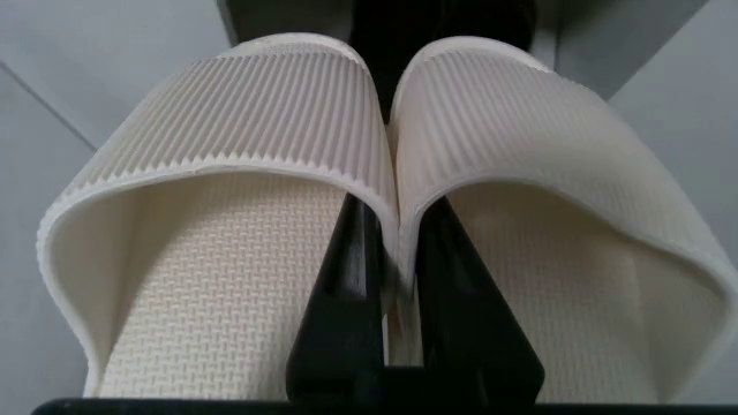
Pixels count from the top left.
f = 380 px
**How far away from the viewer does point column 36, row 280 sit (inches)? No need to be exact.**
24 inches

